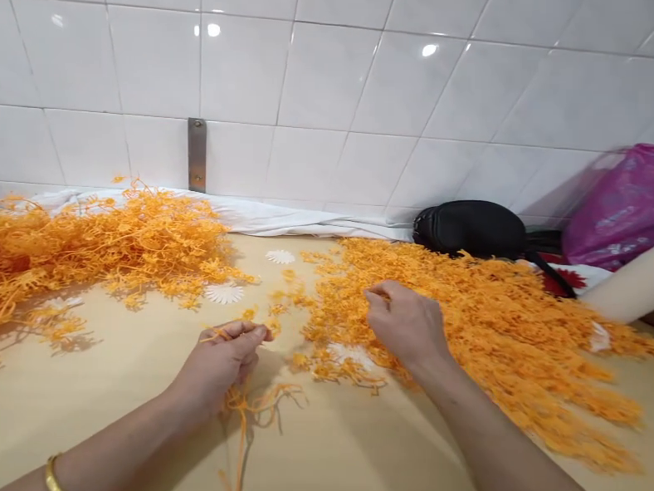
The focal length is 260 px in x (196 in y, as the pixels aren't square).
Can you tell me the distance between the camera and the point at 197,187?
0.527 meters

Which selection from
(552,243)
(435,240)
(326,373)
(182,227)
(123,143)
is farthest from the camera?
(552,243)

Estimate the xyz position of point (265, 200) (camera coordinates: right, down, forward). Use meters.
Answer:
(-0.139, -0.136, 0.579)

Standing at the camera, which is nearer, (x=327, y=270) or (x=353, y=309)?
(x=353, y=309)

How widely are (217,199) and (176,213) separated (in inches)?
4.84

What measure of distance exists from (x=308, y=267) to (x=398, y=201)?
34.2 centimetres

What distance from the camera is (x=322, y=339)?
35.7 cm

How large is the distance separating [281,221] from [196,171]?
240 mm

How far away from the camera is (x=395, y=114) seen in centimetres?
54.5

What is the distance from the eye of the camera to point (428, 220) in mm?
665

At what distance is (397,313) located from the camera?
0.285m

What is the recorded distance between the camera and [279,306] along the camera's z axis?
0.387 meters

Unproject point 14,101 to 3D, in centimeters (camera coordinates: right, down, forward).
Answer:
(-56.3, -35.2, 31.4)

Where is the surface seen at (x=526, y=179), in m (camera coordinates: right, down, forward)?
(0.441, -0.207, 0.750)

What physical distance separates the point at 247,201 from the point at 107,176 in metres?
0.322

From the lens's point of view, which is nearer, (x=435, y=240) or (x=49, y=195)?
(x=49, y=195)

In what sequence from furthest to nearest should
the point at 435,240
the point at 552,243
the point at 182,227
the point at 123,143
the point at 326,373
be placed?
1. the point at 552,243
2. the point at 435,240
3. the point at 123,143
4. the point at 182,227
5. the point at 326,373

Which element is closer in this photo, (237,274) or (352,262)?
(237,274)

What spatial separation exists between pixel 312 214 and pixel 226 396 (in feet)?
1.537

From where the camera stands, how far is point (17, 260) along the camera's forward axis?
259 millimetres

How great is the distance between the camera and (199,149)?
1.547ft

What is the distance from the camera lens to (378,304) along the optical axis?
0.315 meters

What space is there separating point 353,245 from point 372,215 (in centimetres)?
13.2
